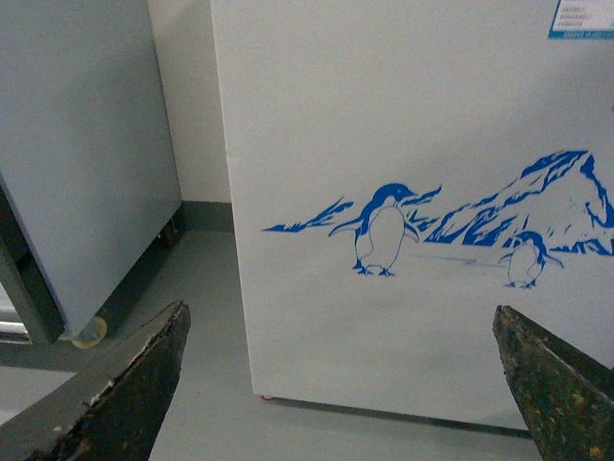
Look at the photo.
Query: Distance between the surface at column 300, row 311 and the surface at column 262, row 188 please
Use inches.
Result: 7 in.
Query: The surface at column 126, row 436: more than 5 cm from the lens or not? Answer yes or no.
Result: Yes.
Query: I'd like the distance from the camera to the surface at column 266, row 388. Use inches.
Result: 24 in.
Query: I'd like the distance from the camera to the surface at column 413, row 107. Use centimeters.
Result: 36 cm.
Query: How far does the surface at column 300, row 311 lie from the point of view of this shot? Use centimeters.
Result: 51 cm.
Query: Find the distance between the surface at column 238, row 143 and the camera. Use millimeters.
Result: 406 mm.
